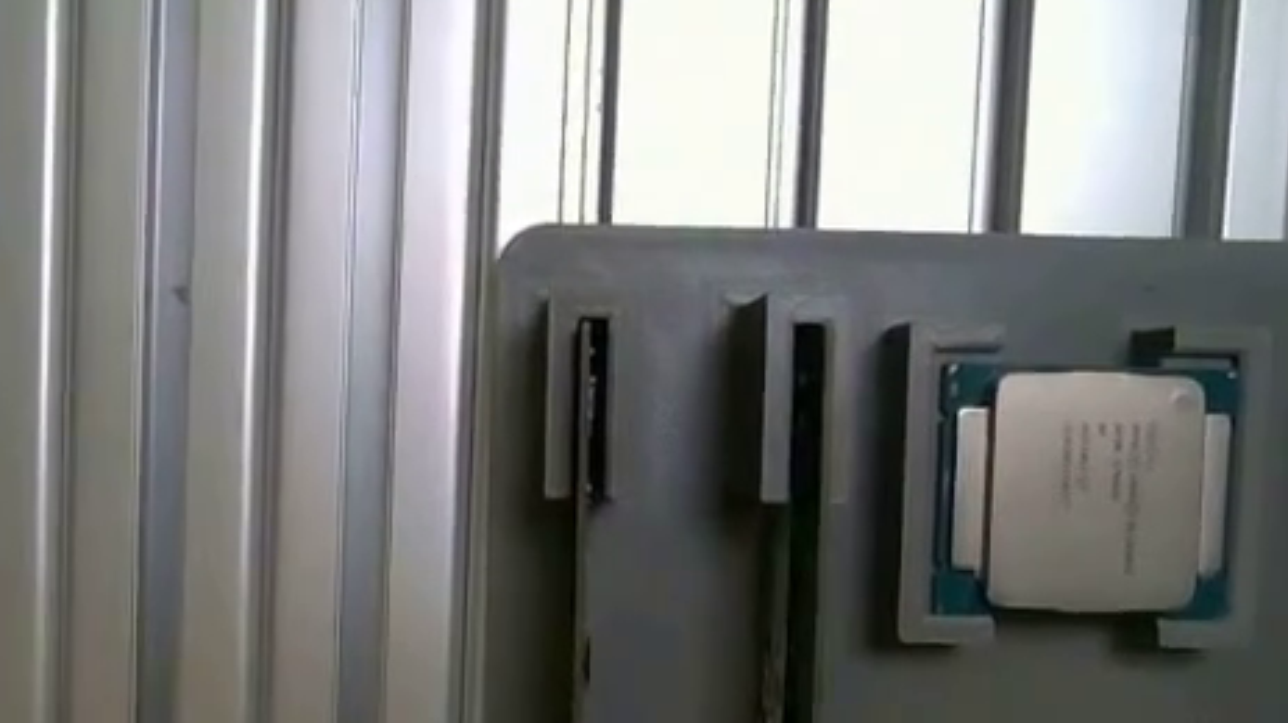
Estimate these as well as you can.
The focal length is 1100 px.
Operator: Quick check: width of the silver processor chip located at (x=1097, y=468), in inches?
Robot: It's about 1.5 inches across.
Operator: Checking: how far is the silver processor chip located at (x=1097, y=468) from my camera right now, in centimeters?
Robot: It's roughly 19.2 centimeters from the lens.
